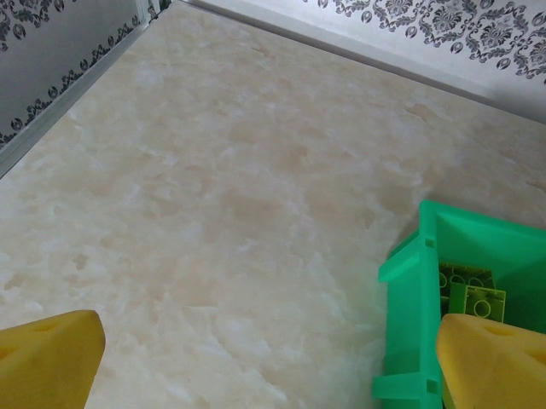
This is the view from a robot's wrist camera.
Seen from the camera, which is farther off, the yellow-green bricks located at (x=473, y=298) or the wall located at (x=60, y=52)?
The wall.
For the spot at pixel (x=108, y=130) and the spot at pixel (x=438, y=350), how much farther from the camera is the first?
24.6cm.
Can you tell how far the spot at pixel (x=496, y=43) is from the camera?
39.8cm.
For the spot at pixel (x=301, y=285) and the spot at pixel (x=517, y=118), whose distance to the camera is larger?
The spot at pixel (x=517, y=118).
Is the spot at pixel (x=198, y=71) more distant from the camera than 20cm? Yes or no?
Yes.
